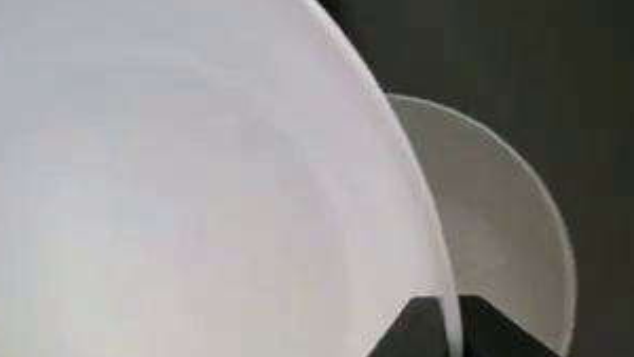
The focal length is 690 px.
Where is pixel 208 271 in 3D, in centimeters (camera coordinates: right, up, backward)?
(-2.2, -1.9, -14.1)

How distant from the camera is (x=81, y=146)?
0.15 meters

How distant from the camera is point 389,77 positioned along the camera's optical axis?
1.094 ft

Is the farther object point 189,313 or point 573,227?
point 573,227

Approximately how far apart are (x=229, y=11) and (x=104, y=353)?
7.8 centimetres

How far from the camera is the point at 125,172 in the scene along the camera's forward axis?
5.73 inches

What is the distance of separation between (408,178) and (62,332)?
0.09 meters

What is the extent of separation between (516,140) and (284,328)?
20.1cm

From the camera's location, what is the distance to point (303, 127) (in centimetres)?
12.4

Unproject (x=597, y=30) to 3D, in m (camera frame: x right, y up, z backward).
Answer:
(0.132, 0.070, -0.317)

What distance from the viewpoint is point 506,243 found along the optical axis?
0.25 meters

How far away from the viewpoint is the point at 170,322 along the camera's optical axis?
0.14 metres

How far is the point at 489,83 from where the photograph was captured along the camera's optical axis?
1.047 ft

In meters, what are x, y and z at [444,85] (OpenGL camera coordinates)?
(0.061, 0.044, -0.324)

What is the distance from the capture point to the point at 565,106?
1.002ft

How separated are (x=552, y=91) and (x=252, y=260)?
219mm

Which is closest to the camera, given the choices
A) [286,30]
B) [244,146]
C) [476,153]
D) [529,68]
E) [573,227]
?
[286,30]

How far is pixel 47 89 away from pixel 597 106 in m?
0.24

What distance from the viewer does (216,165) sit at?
0.14 metres

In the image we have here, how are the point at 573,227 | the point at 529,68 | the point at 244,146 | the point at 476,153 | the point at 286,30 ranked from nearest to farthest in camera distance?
the point at 286,30, the point at 244,146, the point at 476,153, the point at 573,227, the point at 529,68

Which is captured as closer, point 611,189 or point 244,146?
point 244,146

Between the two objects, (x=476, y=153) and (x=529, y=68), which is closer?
(x=476, y=153)

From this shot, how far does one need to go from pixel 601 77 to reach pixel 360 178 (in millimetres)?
230
